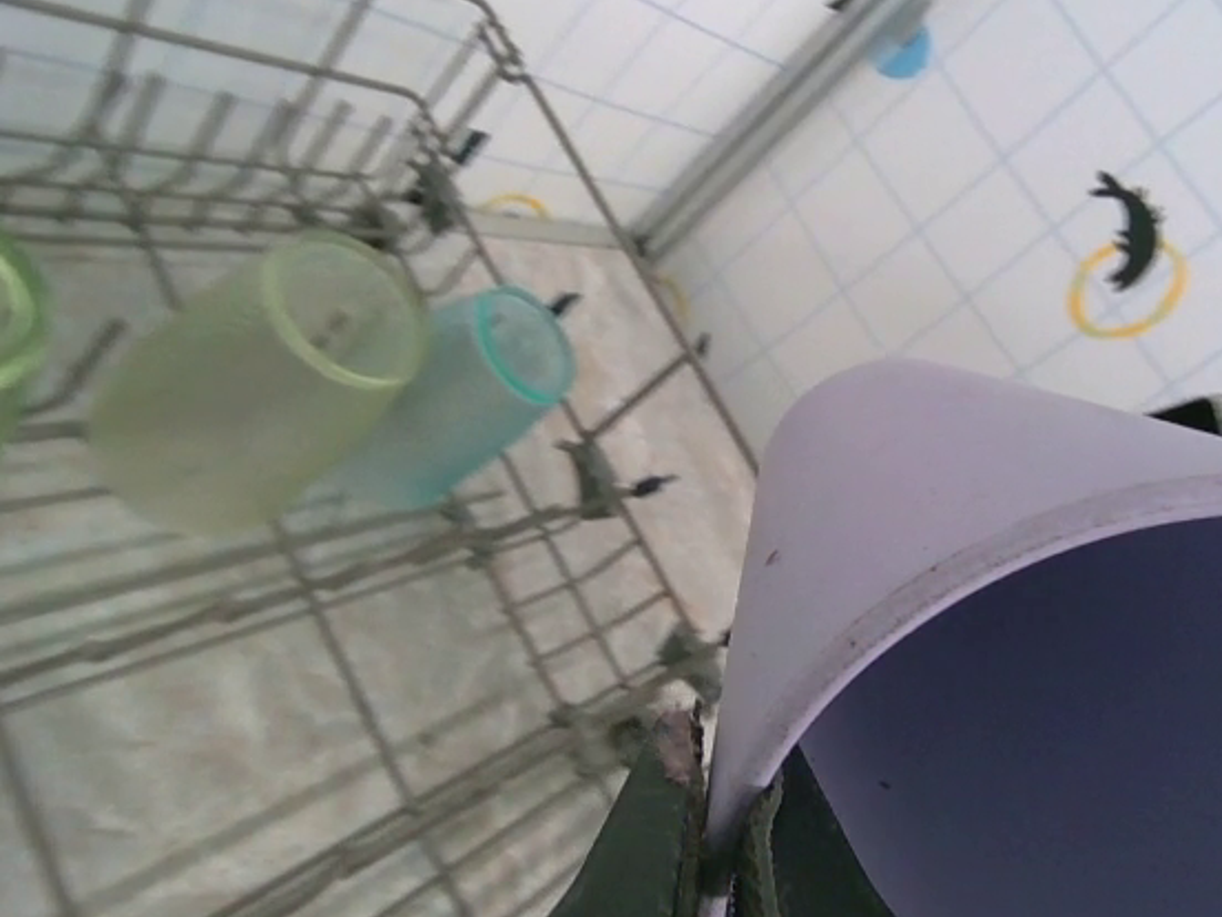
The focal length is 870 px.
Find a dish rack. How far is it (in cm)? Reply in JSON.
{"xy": [164, 151], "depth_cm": 41.9}
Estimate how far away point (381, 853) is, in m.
0.344
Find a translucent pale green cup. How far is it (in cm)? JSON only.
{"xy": [244, 399], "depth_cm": 27.5}
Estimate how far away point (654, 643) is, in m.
0.523
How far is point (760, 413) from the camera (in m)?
0.803
